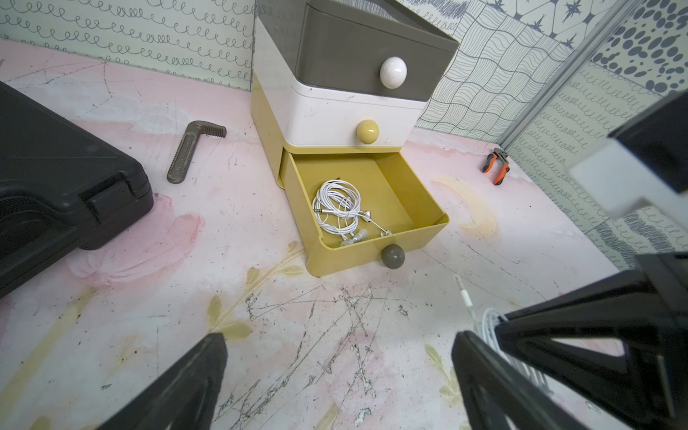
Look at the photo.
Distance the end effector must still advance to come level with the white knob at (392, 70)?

Roughly 22.5 cm ahead of the tips.

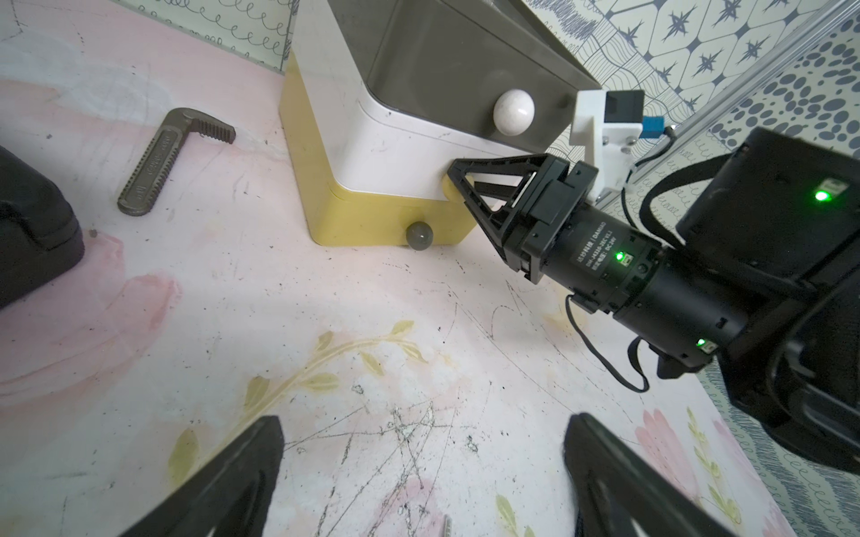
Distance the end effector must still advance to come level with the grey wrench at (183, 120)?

Roughly 23.5 cm ahead of the tips.

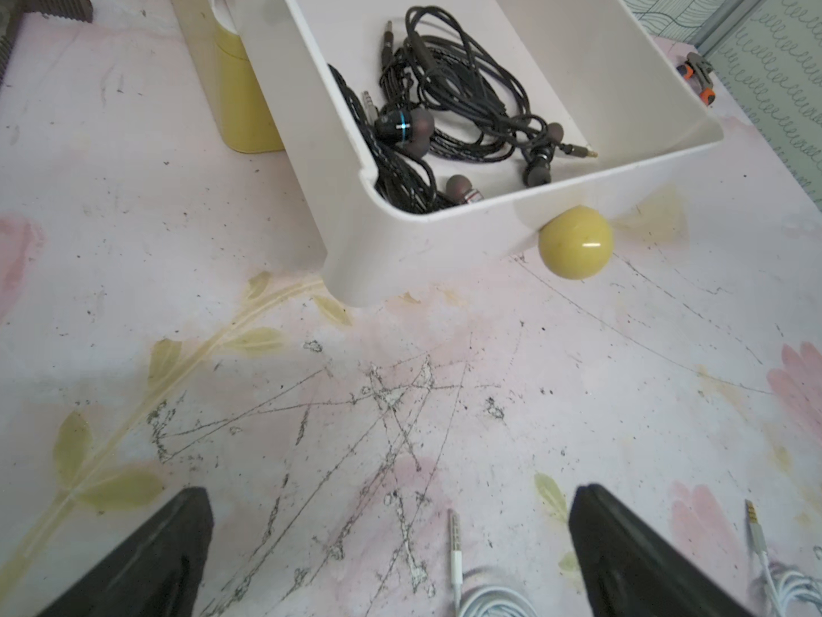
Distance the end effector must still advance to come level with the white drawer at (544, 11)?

Roughly 22.8 cm ahead of the tips.

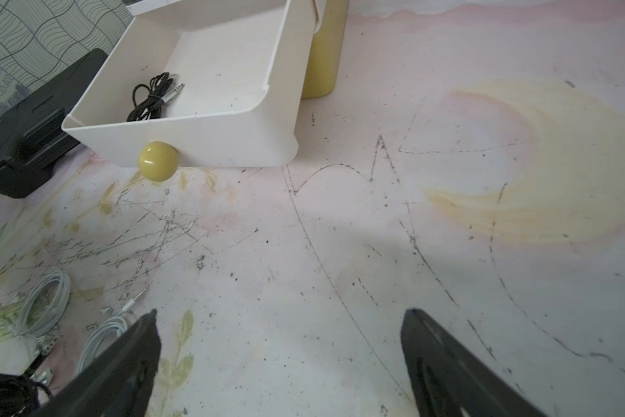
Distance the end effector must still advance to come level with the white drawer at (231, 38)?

Roughly 26.6 cm ahead of the tips.

